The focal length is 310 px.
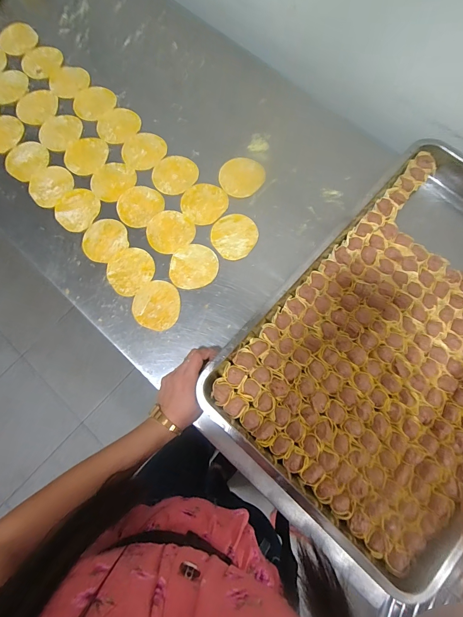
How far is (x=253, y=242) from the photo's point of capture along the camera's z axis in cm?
53.5

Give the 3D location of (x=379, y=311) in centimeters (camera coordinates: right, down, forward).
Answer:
(23.1, 0.5, 47.7)

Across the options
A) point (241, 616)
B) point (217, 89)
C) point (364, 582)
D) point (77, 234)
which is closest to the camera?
point (241, 616)

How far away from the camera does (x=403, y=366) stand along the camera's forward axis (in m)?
0.456

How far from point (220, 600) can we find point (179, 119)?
694 mm

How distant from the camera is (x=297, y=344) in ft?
1.544

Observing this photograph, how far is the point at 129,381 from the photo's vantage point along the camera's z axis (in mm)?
1256

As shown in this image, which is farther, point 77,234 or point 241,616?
point 77,234

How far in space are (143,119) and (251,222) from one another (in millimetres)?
306

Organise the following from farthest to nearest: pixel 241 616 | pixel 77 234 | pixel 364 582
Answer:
pixel 77 234
pixel 364 582
pixel 241 616

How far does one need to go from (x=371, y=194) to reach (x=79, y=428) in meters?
1.299

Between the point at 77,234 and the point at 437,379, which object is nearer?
the point at 437,379

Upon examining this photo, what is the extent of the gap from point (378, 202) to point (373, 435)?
369 mm

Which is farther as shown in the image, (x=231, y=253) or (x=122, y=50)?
(x=122, y=50)

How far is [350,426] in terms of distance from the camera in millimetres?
437

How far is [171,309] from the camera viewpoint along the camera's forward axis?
51.5 cm

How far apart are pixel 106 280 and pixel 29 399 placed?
1.094 metres

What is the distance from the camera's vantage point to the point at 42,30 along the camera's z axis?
2.088ft

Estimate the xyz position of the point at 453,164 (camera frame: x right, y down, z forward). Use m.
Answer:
(0.393, -0.255, 0.542)

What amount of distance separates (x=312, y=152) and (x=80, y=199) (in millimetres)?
440

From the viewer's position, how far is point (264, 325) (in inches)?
18.75

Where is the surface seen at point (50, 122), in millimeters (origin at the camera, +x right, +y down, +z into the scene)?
(-353, -363, 596)

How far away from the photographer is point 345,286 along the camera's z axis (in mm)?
483
